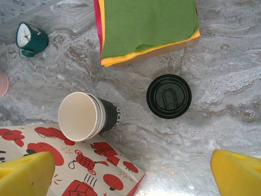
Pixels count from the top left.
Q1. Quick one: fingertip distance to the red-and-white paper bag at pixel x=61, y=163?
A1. approx. 18.3 cm

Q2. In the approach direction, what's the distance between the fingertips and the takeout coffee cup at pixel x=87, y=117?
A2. approx. 17.5 cm

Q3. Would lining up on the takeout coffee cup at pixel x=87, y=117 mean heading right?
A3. no

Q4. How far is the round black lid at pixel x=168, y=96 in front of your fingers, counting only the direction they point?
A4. approx. 23.6 cm

